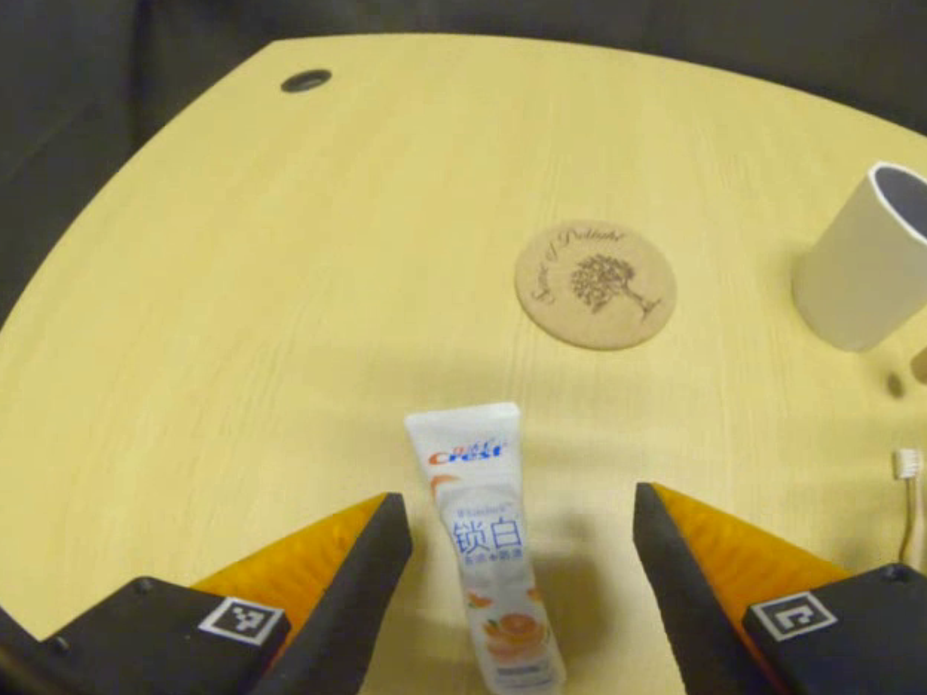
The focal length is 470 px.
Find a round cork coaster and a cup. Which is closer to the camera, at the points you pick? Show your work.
Round cork coaster: pixel (592, 268), depth ≈ 28.2 cm
Cup: pixel (896, 248), depth ≈ 19.6 cm
Compare the depths: 19.6 < 28.2
Answer: cup
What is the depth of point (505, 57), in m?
0.508
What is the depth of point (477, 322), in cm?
26.0
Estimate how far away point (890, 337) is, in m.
0.263
